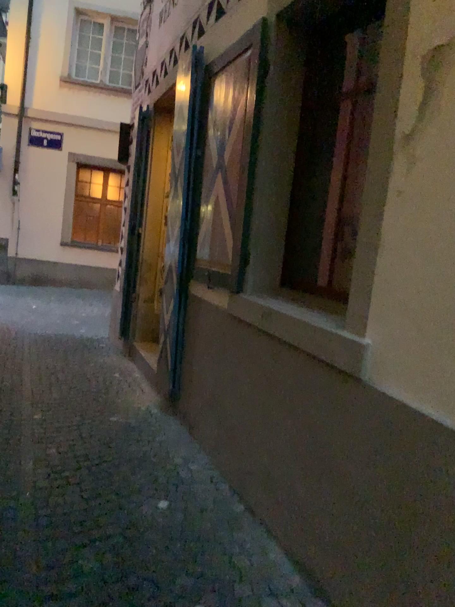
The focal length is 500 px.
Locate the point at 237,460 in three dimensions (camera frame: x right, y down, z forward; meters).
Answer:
(0.06, 0.91, 2.82)

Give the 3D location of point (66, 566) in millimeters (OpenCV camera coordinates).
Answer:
(-645, 1086, 2027)

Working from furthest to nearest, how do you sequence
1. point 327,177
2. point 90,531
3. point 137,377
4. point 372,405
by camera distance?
point 137,377, point 327,177, point 90,531, point 372,405

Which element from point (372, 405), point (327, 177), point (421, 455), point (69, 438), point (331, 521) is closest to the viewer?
point (421, 455)

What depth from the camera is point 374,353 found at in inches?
71.5

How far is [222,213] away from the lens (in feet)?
10.4

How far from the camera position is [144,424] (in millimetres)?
3650

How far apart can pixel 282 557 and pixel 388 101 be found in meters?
1.90

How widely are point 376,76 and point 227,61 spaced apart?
1.53m

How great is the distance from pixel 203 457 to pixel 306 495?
114 centimetres

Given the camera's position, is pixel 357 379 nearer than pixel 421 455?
No

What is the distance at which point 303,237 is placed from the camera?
9.78 ft

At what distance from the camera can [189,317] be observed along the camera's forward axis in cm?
371

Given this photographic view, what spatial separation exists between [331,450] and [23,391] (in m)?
2.99

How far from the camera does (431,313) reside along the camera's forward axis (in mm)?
1581

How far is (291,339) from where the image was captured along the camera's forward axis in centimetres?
235

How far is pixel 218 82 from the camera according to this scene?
330 centimetres

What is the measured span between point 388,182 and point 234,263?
1.29 metres

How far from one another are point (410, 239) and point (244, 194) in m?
1.40

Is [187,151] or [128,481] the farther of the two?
[187,151]

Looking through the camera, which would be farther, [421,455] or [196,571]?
[196,571]

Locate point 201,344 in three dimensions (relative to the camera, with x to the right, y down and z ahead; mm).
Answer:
(-174, 323, 3469)

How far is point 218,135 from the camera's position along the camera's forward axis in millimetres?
3289
